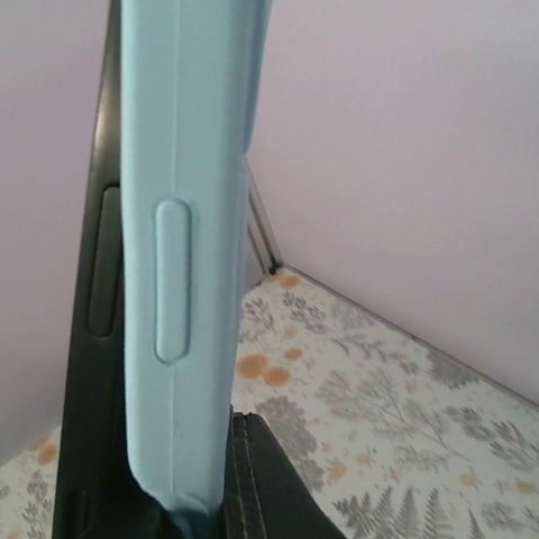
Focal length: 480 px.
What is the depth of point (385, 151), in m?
0.426
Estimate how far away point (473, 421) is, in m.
0.448
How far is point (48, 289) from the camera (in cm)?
63.3
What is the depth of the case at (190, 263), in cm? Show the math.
Actual size ≈ 1.2 cm
Edges: (125, 263), (242, 264)
Size in pixels = √((242 - 125)² + (264 - 263)²) = 117 px
Distance from the camera = focal length × actual size / size in pixels = 480 × 1.2 / 117 = 4.9 cm
